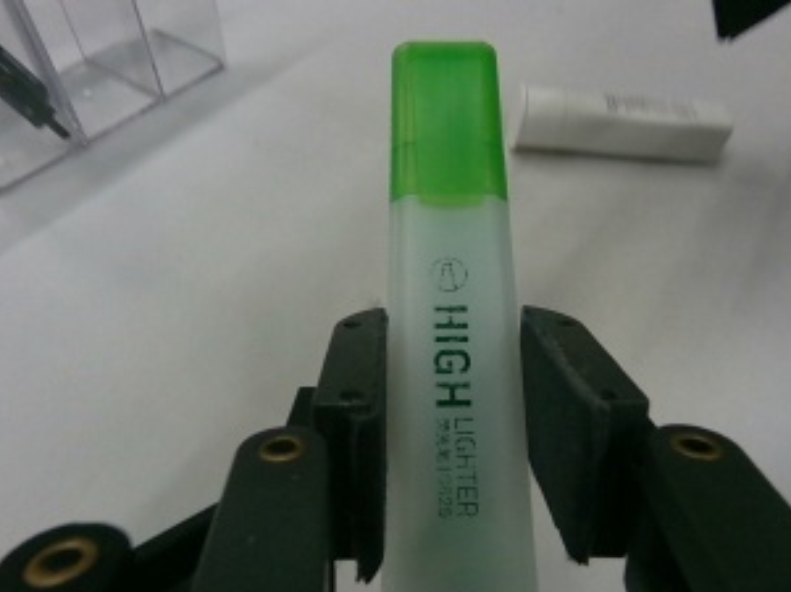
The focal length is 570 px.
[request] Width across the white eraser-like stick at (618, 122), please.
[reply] 2.4 cm.
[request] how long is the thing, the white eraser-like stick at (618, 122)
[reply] 8.5 cm.
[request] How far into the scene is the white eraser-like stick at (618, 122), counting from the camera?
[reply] 22.7 cm.
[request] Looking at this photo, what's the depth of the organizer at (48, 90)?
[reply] 21.3 cm.
